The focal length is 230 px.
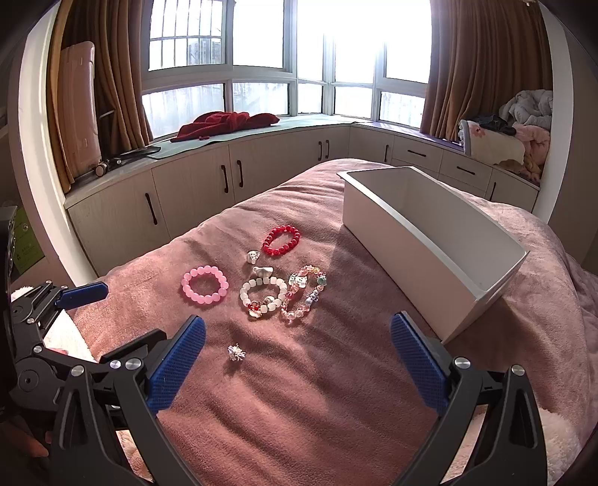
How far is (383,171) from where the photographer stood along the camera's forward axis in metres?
0.393

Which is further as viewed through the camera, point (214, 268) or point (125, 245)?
point (125, 245)

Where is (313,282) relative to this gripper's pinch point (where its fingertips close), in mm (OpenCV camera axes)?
(18, 11, 192)

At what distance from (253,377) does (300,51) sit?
7.954ft

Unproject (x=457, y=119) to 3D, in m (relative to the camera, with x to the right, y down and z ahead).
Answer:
(1.221, -0.998, 1.246)

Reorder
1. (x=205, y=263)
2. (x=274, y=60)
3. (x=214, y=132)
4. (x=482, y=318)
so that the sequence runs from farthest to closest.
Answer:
1. (x=274, y=60)
2. (x=214, y=132)
3. (x=205, y=263)
4. (x=482, y=318)

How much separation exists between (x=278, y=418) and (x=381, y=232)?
10.48 inches

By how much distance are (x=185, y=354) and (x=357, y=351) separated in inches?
7.81

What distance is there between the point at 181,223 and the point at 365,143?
4.441 feet

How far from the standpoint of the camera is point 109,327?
0.788ft

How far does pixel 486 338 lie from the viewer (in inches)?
8.50

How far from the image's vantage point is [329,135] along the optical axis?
138.1cm

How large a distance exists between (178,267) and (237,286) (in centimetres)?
11.9

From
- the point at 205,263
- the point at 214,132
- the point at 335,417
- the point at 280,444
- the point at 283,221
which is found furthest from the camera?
the point at 214,132

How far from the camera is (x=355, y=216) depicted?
0.369 m

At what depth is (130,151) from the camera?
81.5 cm

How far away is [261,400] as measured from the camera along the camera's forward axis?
0.638 ft

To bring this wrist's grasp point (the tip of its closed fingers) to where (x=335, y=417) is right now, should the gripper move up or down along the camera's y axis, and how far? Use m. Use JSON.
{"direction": "down", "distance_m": 0.124}

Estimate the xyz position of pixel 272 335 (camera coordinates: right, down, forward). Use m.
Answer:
(-0.031, 0.100, 0.252)

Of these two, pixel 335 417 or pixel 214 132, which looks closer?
pixel 335 417

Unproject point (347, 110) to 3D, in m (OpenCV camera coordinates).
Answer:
(0.515, -1.471, 2.083)

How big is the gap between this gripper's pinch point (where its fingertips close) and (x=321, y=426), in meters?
0.138

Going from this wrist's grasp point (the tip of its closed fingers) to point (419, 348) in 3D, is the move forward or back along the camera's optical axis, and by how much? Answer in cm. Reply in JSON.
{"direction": "back", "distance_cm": 4.7}

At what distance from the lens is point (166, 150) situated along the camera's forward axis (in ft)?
2.749

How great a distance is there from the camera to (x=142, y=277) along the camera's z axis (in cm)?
32.4

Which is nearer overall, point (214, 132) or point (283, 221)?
point (283, 221)

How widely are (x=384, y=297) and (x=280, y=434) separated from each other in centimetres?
21.5
